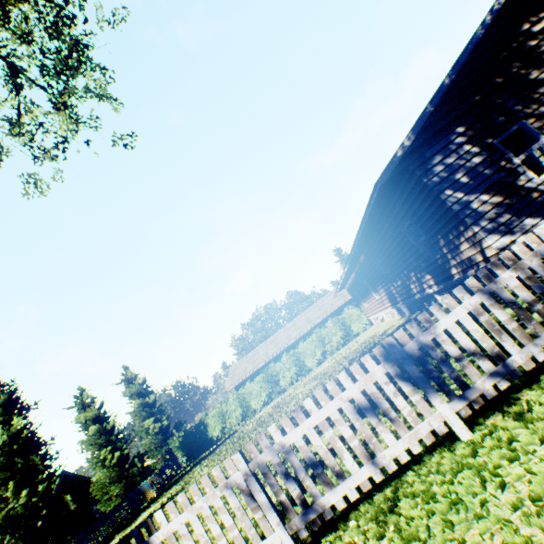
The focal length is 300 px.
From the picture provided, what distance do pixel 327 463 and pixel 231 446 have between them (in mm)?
16532

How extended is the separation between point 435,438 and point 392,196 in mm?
8142

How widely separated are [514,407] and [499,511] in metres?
1.34

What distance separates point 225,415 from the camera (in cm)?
2834

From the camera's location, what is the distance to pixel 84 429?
24148 mm

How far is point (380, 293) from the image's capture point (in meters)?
18.7

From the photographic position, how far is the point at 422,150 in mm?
8473

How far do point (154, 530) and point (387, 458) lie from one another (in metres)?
3.15

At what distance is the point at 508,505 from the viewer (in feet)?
7.88

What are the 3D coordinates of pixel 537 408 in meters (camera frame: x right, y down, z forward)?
(2.83, 1.46, 3.12)

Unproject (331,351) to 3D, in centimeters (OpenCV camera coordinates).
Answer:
(565, 761, 2796)

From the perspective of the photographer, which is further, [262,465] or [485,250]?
[485,250]

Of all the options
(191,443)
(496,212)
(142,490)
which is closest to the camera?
(496,212)

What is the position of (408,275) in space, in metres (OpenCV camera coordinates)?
(6.13, 0.19, 13.25)

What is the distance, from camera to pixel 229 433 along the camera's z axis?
27.3 meters

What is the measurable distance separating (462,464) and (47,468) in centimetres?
2334

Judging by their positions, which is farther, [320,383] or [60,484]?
[60,484]

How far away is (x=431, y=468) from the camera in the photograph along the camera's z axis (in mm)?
3364

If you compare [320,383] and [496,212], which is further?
[320,383]

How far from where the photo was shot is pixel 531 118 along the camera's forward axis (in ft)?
26.9

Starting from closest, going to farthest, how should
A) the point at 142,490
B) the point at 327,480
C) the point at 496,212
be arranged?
the point at 327,480, the point at 496,212, the point at 142,490

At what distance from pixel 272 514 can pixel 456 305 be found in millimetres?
3498

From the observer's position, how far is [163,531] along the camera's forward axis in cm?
372
